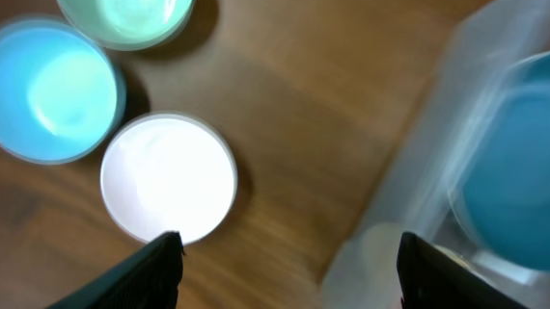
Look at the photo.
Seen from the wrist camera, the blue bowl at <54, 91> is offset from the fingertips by 0.234 m to the left.
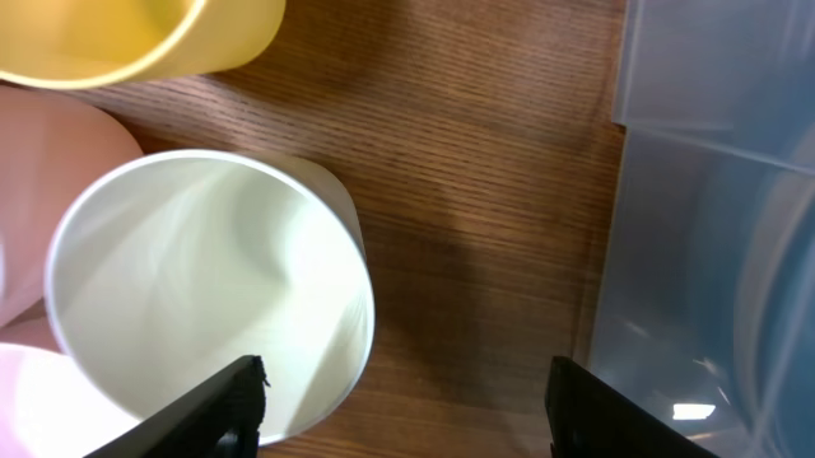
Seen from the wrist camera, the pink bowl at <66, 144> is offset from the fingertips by 0.106 m to the left.
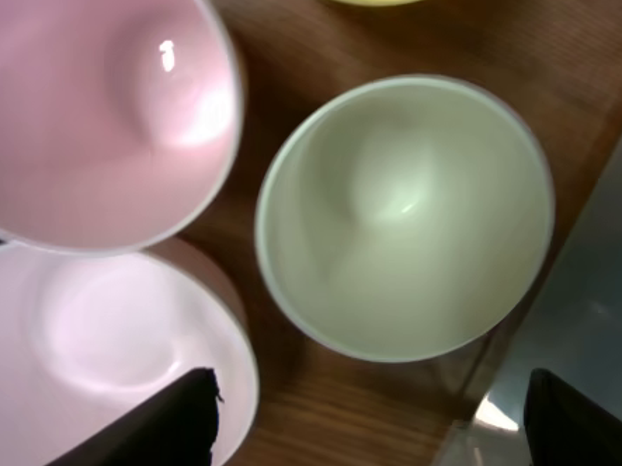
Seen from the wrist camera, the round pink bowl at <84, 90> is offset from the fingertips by 0.104 m to the left.
